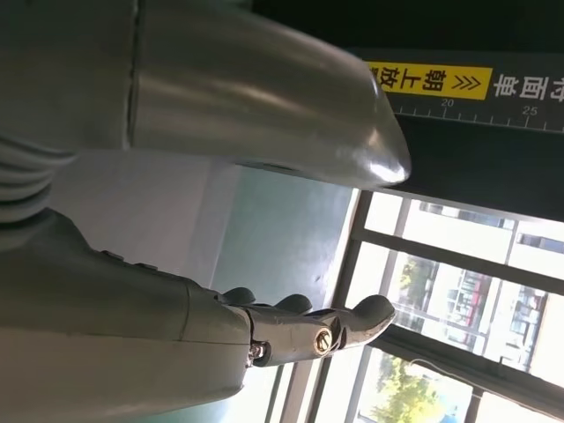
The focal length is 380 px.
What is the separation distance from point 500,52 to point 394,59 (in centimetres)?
6.0

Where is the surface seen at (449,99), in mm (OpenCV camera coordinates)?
(98, -65, 217)

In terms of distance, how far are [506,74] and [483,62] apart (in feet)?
0.047

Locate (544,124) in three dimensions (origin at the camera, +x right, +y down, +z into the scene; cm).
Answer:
(13.8, -4.6, 19.4)

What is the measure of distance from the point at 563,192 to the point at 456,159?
56mm

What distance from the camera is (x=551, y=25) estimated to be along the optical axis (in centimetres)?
19.4

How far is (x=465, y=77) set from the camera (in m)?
0.213

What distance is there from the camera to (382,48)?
23.9 cm

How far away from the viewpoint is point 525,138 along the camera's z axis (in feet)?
0.649

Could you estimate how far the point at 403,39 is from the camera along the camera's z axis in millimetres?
233

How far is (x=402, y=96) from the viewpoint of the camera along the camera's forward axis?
0.758 ft

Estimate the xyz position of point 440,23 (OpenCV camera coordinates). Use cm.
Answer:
(9.4, -11.2, 22.2)

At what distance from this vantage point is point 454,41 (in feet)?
0.714

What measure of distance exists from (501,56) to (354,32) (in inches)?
3.64

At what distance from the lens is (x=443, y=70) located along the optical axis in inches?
8.65

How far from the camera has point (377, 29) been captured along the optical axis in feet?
0.794

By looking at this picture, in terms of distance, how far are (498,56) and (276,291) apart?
13.82 inches
